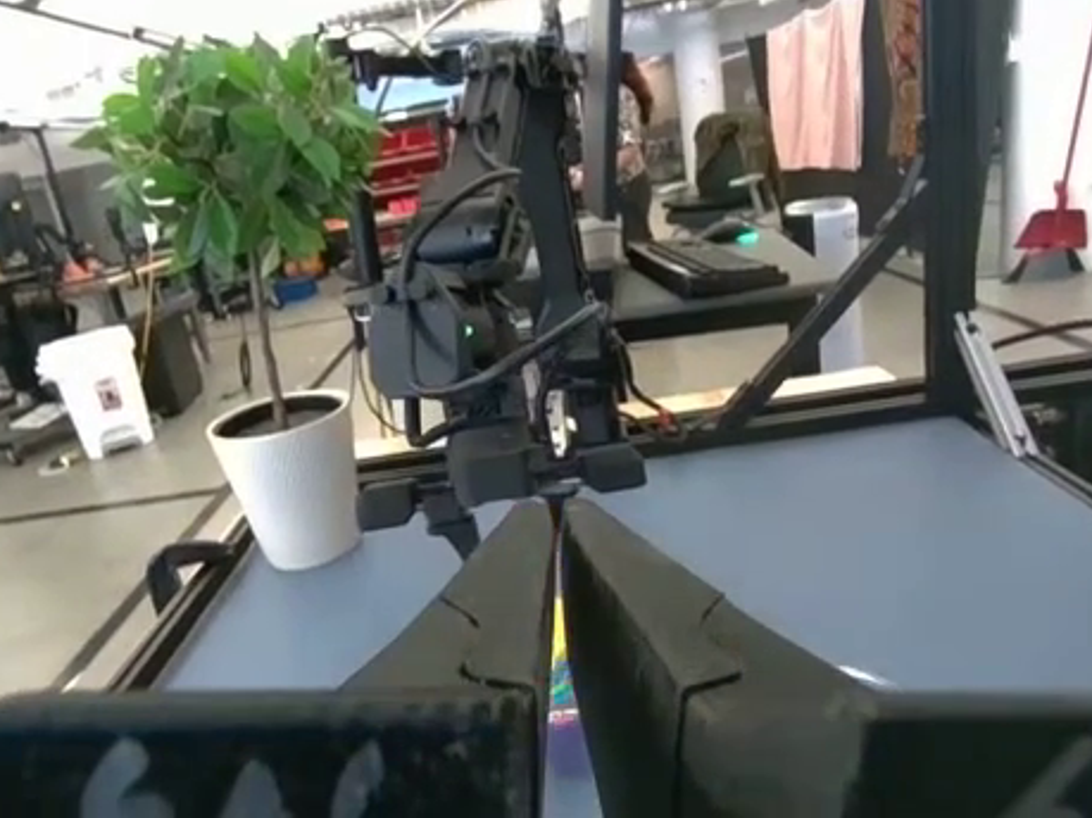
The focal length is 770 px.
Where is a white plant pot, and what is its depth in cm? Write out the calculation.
Position in the image: (291, 469)
Edges: (234, 490), (354, 473)
Span in pixels = sqrt((354 - 234)^2 + (490 - 473)^2) = 121 px
Physical span ≈ 10.6 cm
Distance from the camera = focal length * physical span / span in pixels = 770 * 10.6 / 121 = 67.5 cm
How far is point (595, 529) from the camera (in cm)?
9.2
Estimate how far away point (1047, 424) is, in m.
0.77
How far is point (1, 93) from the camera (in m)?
4.47
